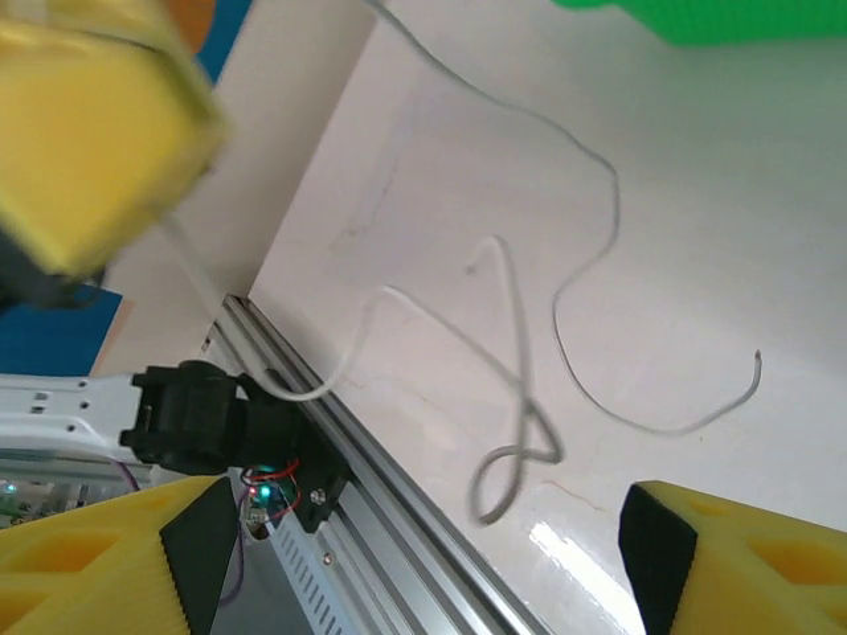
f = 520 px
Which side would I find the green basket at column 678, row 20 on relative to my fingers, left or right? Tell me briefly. Easy: right.
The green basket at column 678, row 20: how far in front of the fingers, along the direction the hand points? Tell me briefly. The green basket at column 678, row 20: 0.26 meters.
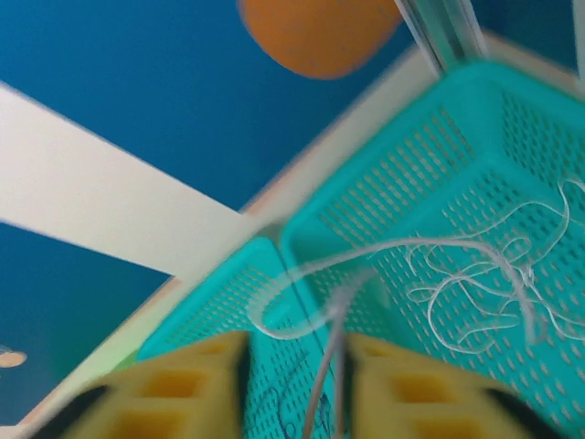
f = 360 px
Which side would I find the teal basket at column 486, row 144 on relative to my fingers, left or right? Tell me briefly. Easy: right.
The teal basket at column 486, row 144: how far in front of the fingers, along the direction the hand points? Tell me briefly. The teal basket at column 486, row 144: 0.30 meters.
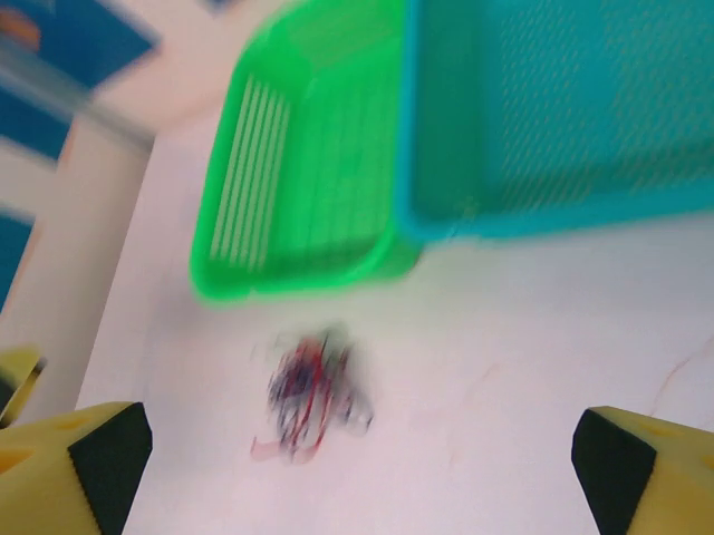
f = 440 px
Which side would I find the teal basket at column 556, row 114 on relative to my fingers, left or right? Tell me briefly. Easy: right.
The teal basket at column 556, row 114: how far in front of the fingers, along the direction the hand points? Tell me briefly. The teal basket at column 556, row 114: 0.33 meters.
